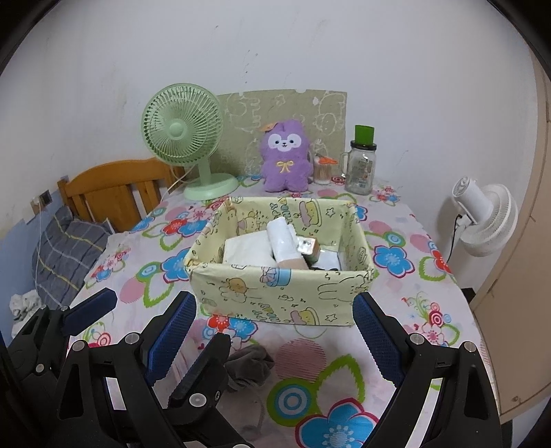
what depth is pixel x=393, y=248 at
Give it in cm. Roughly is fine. around 35 centimeters
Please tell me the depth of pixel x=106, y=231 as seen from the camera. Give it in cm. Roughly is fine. around 78 centimeters
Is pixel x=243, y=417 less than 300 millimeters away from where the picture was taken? yes
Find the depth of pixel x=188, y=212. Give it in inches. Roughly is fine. around 20 inches
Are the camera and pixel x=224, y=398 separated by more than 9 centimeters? yes
